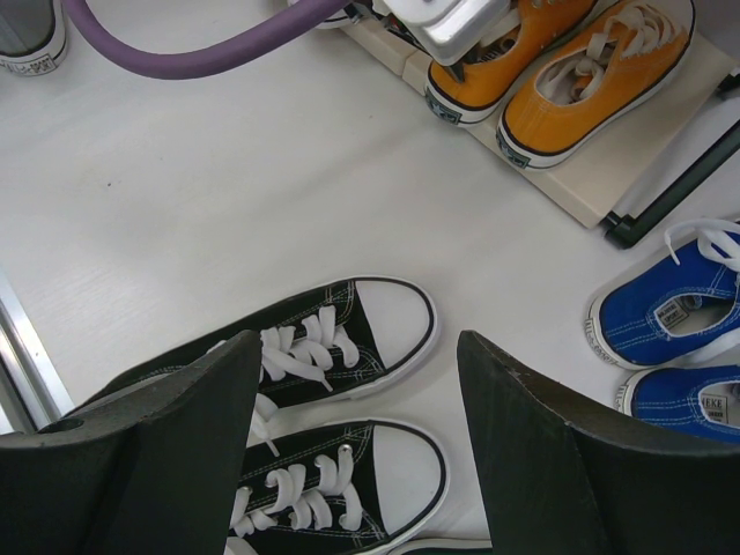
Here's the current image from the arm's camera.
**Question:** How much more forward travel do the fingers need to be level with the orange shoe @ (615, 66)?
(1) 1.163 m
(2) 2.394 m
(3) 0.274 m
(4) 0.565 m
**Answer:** (3)

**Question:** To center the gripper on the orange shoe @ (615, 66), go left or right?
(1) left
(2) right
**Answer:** (2)

